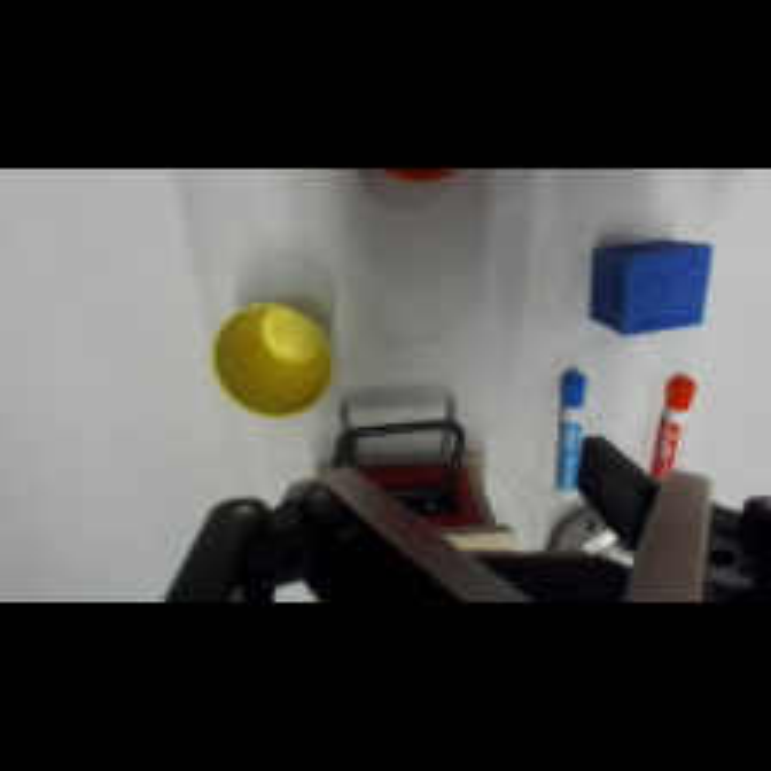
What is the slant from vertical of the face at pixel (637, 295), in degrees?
about 83 deg
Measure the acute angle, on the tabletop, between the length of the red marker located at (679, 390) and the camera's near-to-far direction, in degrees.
about 1 deg
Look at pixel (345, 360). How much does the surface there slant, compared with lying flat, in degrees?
about 0 deg
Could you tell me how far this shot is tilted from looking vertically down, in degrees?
about 20 deg
